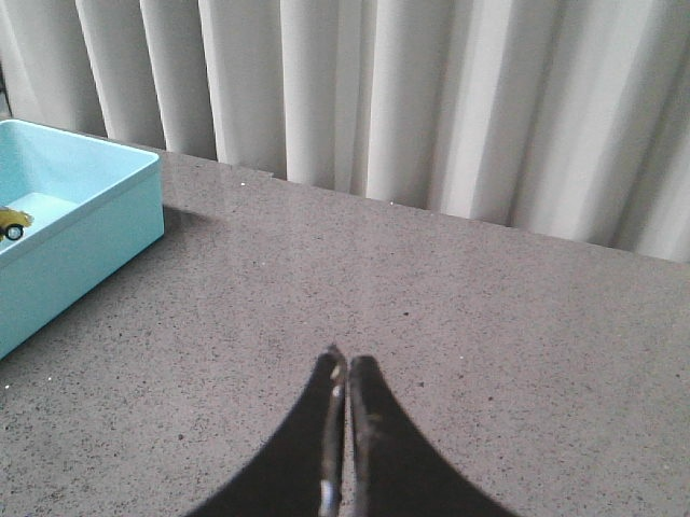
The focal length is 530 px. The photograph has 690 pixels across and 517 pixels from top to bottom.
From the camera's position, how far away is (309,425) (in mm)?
83

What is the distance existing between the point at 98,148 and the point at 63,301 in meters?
0.191

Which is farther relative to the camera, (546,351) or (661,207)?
(661,207)

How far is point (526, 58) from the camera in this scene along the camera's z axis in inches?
22.80

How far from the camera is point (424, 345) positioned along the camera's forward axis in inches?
20.04

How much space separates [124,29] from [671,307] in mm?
781

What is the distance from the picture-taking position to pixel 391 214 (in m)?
0.700

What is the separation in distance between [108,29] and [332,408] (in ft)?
2.678

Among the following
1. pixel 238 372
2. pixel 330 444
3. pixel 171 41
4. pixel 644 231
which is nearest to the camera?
pixel 330 444

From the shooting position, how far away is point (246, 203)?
0.713 meters

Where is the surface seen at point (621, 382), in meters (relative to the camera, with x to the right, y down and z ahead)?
(0.244, 0.122, 0.477)

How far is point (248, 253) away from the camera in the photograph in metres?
0.621

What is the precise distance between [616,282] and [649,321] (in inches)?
2.46

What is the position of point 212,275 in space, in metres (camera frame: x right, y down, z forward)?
(-0.151, 0.031, 0.587)

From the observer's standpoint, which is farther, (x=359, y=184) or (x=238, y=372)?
(x=359, y=184)

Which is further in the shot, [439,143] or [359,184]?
[359,184]

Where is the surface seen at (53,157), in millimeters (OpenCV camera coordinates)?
(-363, -110, 654)

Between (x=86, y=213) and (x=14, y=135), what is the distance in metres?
0.243

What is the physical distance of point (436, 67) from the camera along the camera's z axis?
62.9 centimetres

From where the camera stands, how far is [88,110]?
0.873m

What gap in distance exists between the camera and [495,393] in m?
0.464

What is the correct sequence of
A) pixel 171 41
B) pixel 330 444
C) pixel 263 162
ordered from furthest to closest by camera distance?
pixel 263 162, pixel 171 41, pixel 330 444

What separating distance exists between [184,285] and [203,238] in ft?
0.292
